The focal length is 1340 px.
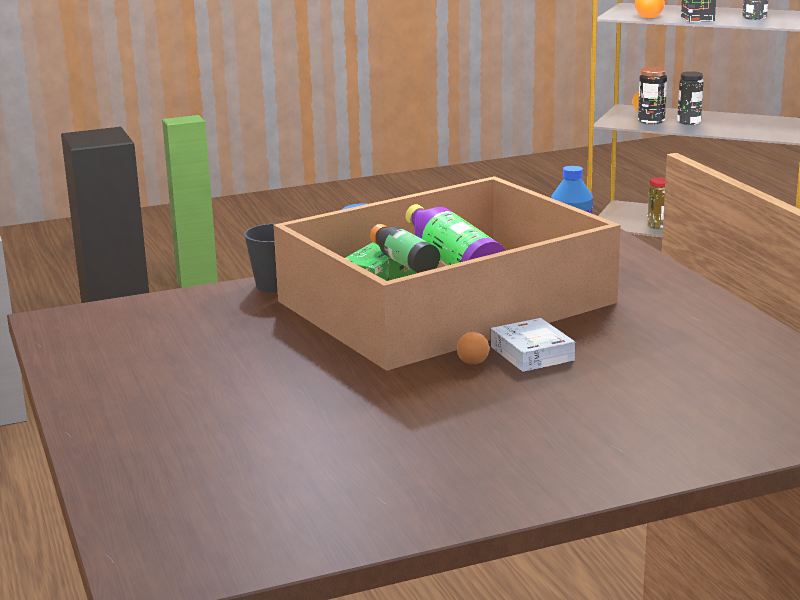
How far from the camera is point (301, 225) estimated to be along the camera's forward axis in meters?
1.958

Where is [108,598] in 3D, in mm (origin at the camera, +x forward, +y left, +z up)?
(1289, 281, -288)

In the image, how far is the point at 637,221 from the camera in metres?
4.005

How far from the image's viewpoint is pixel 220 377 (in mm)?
1748

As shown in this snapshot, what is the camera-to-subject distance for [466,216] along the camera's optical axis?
2.123 m

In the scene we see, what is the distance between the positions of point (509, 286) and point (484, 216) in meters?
0.336

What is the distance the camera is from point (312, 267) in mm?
1870

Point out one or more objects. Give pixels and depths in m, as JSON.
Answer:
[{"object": "ball", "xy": [473, 348], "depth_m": 1.742}]

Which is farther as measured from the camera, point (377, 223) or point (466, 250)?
point (377, 223)

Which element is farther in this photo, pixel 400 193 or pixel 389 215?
pixel 400 193

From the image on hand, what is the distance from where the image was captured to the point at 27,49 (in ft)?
16.060

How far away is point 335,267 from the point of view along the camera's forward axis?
5.944 feet

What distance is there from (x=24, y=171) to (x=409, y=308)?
11.902 ft

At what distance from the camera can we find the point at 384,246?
1.902m

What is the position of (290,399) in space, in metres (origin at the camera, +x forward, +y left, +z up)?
(1.683, 0.138, -0.125)

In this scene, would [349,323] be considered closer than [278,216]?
Yes

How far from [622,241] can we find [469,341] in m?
0.553

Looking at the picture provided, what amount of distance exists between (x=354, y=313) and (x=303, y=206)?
3.467 m
